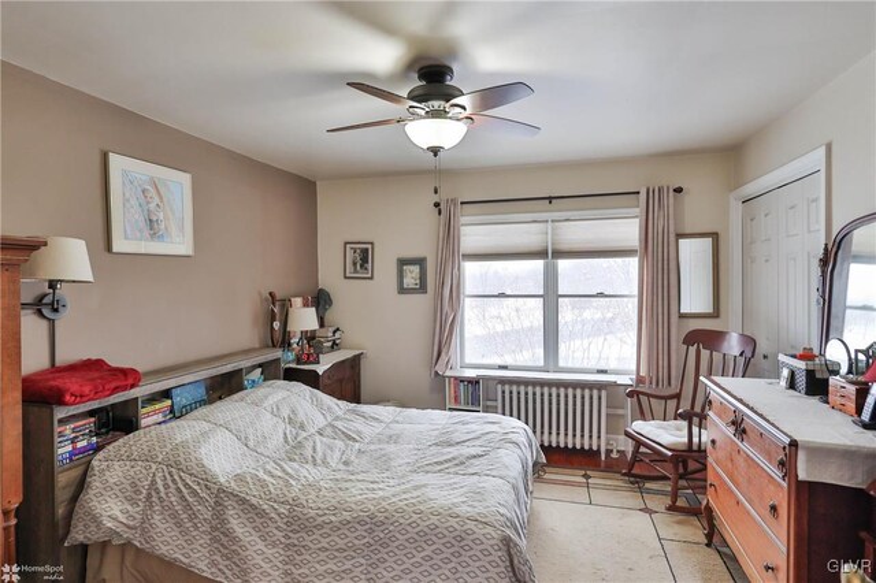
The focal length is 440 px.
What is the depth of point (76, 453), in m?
2.027
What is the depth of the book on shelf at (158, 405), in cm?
250.4
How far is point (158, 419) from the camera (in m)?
2.459
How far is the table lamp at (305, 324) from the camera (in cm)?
378.3
